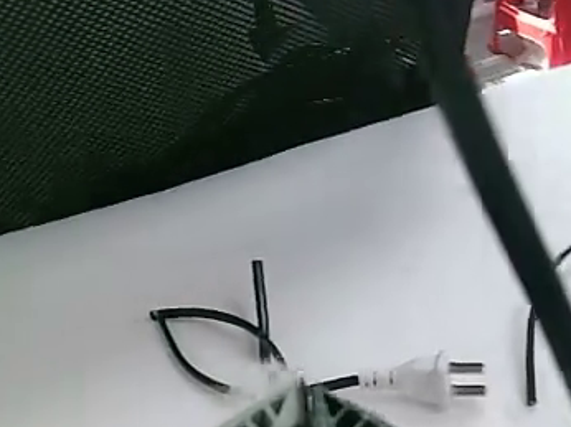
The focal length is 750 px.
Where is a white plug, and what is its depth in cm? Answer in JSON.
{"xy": [428, 380], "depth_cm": 28.6}
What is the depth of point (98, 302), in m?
0.331
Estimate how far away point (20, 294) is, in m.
0.341
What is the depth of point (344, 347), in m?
0.300
